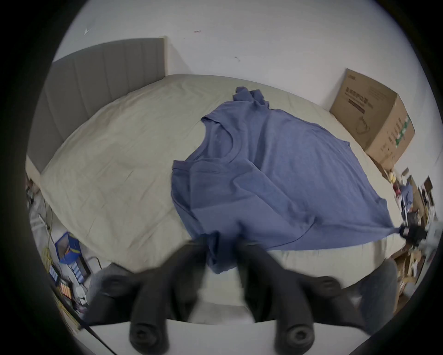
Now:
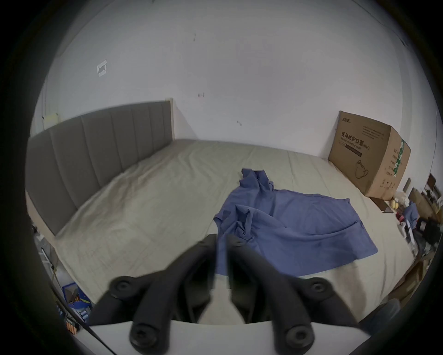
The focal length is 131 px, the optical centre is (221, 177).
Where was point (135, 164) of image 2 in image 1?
[125, 94]
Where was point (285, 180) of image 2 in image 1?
[282, 106]
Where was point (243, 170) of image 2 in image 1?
[237, 88]
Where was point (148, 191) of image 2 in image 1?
[136, 107]
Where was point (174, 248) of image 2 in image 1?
[153, 143]
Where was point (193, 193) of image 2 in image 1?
[182, 103]
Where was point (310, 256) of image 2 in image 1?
[311, 169]
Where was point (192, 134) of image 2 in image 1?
[187, 69]
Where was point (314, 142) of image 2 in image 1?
[316, 90]
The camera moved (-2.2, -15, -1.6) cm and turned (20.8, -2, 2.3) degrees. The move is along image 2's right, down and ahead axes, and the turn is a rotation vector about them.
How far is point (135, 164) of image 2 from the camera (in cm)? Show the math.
Match in image 1: (125, 94)
Lens distortion: too large to triangulate
Depth by eye: about 66.3 cm
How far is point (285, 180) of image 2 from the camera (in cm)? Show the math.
Match in image 1: (282, 106)
Lens distortion: too large to triangulate
Depth by eye: about 59.2 cm
